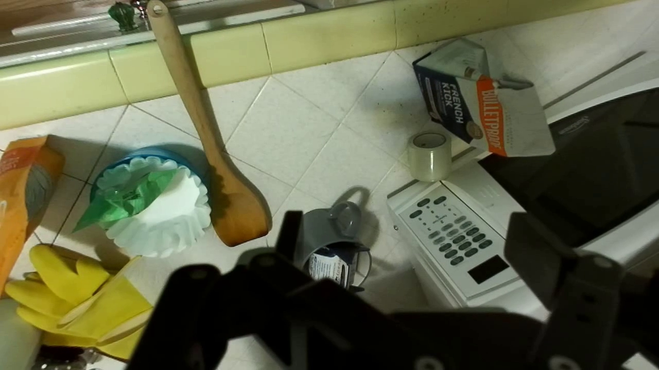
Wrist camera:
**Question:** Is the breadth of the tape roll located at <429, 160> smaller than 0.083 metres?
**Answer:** Yes

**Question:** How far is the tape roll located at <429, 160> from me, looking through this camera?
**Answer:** Maybe 0.504 metres.

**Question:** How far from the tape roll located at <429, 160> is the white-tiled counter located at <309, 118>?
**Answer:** Approximately 0.169 metres.

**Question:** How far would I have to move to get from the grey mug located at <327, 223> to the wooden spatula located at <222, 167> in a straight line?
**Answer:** Around 0.152 metres, point to point.

